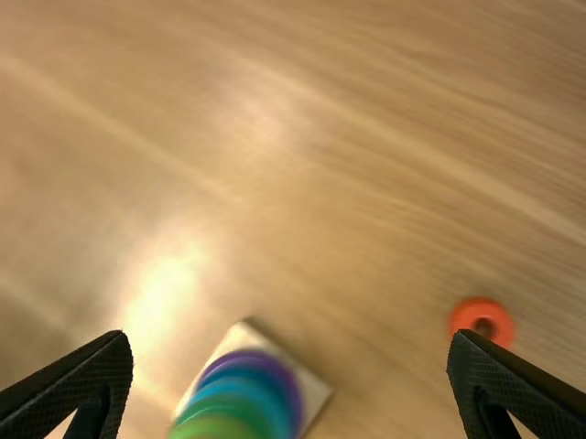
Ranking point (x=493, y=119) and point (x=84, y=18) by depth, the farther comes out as point (x=84, y=18).
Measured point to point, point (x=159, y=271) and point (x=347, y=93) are 21.3 cm apart.
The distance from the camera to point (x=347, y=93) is 29.5 cm.
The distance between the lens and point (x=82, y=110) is 31.6 cm.
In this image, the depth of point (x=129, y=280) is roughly 29.1 cm.
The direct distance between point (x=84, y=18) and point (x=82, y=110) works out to 9.1 cm.
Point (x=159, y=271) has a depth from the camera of 29.0 cm.
